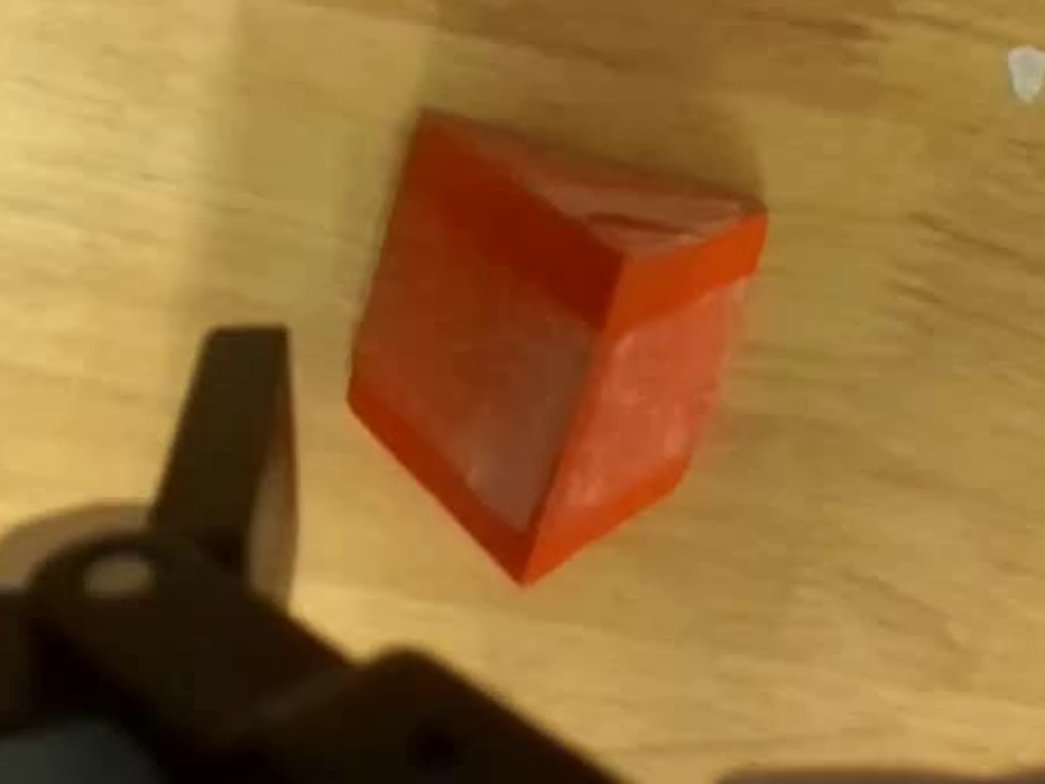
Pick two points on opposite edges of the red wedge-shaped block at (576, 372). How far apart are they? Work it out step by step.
True size ≈ 4.6 cm
Edge pixels: (363, 312), (713, 411)
Apparent size = √((713 − 363)² + (411 − 312)²) = 364 px
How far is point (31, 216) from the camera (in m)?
0.220
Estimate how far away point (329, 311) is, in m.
0.224
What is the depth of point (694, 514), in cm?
23.3
